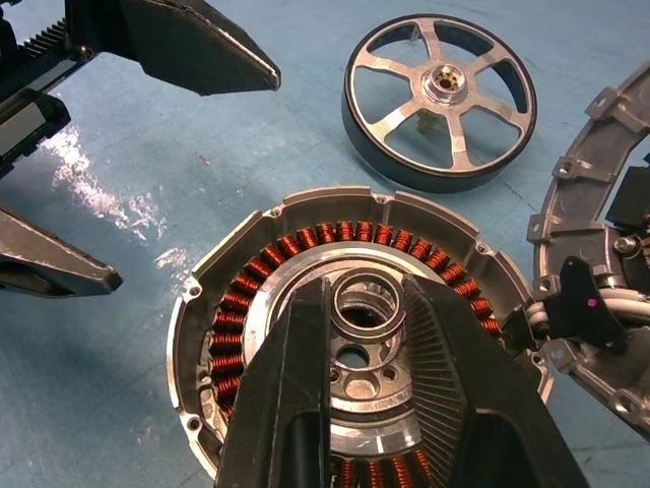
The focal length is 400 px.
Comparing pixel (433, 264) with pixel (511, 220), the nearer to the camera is pixel (433, 264).
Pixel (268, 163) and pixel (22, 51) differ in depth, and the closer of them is pixel (22, 51).
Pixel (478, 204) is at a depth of one hundred sixty-seven millimetres.
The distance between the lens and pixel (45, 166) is one hundred eighty millimetres.
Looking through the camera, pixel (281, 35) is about two hundred forty-seven millimetres away.
